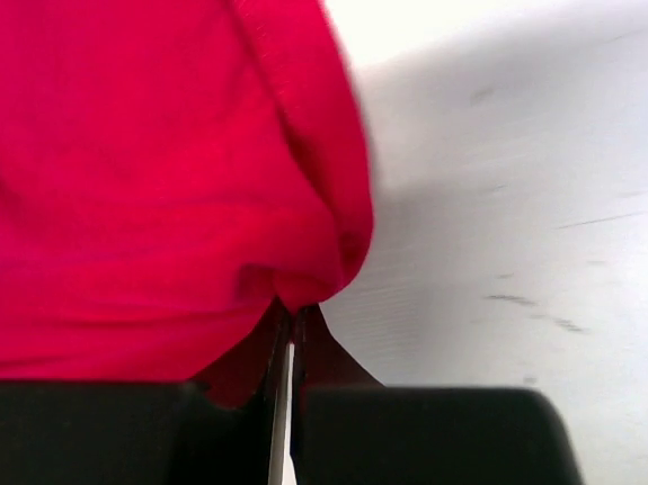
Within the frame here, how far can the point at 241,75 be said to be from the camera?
12.4 centimetres

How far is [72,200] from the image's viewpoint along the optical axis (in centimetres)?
13.6

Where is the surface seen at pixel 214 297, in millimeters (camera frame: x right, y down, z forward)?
(-36, 18, 145)

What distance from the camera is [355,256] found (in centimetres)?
14.4

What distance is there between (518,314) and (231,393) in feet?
0.38

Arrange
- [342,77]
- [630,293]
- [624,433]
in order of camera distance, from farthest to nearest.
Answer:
[624,433]
[630,293]
[342,77]

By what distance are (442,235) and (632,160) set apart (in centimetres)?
5.8

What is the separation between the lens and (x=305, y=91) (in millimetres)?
125

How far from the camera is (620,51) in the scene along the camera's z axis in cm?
11.9

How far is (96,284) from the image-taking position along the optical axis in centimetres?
14.7

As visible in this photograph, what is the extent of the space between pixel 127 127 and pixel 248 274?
0.187 ft

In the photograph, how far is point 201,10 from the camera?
0.12 m

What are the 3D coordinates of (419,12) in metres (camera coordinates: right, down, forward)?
(0.025, -0.061, 0.119)

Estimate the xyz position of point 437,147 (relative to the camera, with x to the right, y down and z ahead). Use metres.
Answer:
(0.034, -0.028, 0.132)

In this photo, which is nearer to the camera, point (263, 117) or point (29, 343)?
point (263, 117)

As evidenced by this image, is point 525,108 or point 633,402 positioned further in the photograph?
point 633,402

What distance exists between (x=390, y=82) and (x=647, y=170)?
3.14 inches

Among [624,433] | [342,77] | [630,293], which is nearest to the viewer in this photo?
[342,77]

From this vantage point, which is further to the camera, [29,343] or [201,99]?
[29,343]

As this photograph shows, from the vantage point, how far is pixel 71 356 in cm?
16.2

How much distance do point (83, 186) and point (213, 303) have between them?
5.4cm

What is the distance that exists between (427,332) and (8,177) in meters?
0.15

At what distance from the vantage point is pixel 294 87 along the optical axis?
0.12 m
